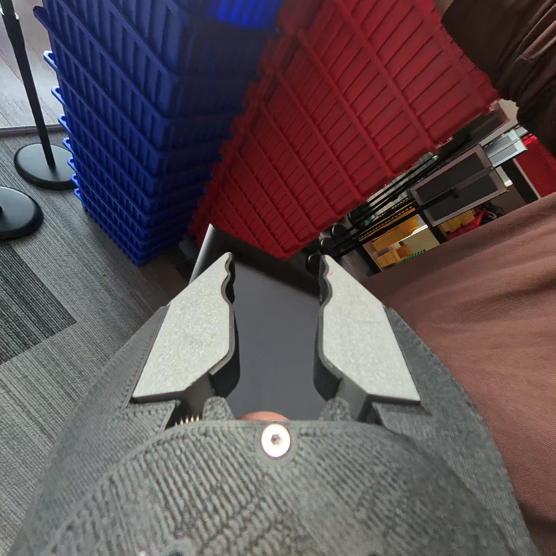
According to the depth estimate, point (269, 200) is 85.5 centimeters from the camera.
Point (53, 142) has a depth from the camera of 113.9 centimeters.
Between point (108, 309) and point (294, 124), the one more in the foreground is point (294, 124).
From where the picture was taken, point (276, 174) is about 77.9 centimeters away.
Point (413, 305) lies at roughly 37.0 centimeters from the camera.
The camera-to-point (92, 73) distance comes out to 54.4 centimeters.
